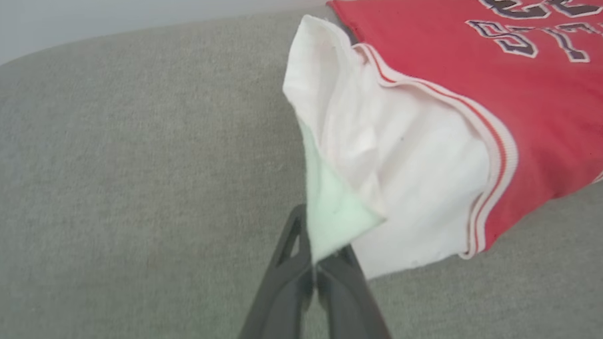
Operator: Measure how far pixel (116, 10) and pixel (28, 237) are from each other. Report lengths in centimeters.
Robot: 29.4 cm
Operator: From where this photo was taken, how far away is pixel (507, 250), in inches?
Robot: 7.2 in
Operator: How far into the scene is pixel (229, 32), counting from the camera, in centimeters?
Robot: 28.3 cm
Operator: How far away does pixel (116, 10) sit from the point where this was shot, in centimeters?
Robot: 38.9 cm
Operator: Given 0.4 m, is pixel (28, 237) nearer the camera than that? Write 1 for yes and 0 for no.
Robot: 1
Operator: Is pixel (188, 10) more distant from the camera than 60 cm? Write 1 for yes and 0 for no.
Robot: 0
